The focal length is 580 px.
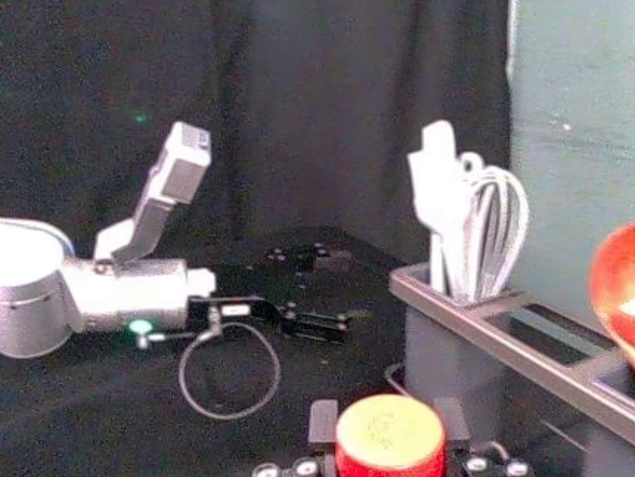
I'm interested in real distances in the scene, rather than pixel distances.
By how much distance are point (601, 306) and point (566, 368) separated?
36mm

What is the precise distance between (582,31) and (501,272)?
0.643m

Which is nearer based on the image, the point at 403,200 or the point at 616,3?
the point at 616,3

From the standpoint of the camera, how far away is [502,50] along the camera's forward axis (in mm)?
932

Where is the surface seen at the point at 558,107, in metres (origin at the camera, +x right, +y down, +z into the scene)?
(0.386, -0.210, 0.900)

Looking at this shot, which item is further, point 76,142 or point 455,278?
point 76,142

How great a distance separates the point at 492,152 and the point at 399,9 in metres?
0.288

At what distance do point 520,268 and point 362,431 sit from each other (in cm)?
95.6

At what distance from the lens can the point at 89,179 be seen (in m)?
0.840

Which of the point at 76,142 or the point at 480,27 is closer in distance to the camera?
the point at 76,142

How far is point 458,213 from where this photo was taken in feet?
1.182

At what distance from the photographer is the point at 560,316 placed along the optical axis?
0.342 m

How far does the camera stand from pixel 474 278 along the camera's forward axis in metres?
0.372

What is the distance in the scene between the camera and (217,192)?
35.76 inches

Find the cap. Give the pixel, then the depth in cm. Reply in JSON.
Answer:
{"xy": [390, 462], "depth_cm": 14.3}

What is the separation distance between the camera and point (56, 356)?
24.37 inches

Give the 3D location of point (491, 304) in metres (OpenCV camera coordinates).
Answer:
(0.106, 0.041, 0.353)

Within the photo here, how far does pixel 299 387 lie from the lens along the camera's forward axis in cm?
55.8
